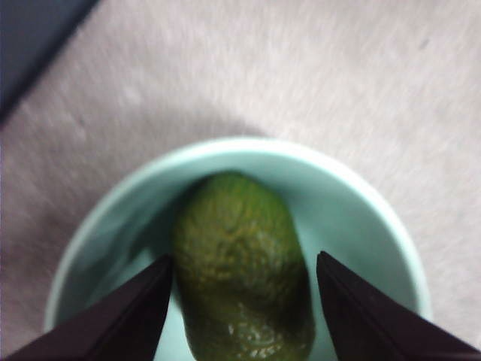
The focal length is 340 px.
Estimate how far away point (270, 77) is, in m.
0.175
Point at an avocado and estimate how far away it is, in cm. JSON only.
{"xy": [241, 272], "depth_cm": 10.6}
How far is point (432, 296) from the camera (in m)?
0.176
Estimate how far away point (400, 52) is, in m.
0.185
